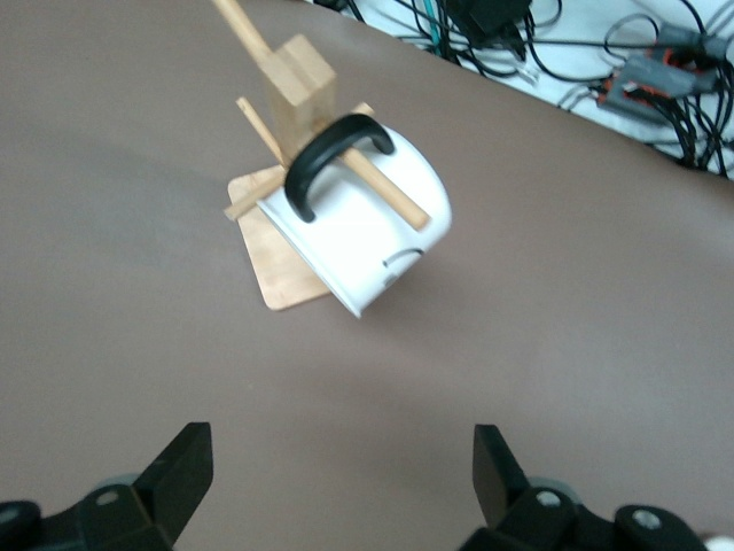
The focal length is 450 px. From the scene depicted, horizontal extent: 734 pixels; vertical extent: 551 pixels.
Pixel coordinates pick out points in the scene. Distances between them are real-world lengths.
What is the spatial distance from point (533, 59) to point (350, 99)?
25.8cm

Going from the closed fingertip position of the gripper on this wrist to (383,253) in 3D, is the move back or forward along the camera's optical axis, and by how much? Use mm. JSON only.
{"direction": "forward", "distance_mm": 88}

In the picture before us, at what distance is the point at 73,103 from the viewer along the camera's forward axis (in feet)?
1.70

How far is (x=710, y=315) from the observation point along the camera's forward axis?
22.67 inches

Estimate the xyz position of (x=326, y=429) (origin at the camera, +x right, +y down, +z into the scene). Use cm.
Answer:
(-5.1, 17.3, 51.2)

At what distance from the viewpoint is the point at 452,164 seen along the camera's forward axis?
22.00 inches

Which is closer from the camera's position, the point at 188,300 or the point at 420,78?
the point at 188,300

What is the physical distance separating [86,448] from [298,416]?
23.3cm

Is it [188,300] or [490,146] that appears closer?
[188,300]

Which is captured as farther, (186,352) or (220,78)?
(220,78)

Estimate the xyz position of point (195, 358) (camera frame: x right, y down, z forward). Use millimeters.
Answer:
(-200, 89, 505)

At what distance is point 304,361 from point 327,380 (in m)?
0.04

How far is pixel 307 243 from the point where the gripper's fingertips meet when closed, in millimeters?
114

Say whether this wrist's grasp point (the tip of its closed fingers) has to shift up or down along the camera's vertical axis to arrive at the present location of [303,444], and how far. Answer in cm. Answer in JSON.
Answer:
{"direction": "down", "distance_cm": 12.6}

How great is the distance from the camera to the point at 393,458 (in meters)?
0.52

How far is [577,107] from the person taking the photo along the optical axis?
595mm

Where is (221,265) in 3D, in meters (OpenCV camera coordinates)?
(-0.174, -0.017, 0.518)

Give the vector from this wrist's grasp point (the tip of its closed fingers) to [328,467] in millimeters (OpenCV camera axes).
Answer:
(-38, 153, 344)

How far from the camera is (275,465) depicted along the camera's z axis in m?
0.50

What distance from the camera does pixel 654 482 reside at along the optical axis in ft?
1.79

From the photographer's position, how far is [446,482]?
0.52 m

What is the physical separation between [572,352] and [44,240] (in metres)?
0.64

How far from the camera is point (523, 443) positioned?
1.754 ft

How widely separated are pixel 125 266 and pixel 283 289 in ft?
0.60

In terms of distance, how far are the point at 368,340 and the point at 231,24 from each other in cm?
37.4
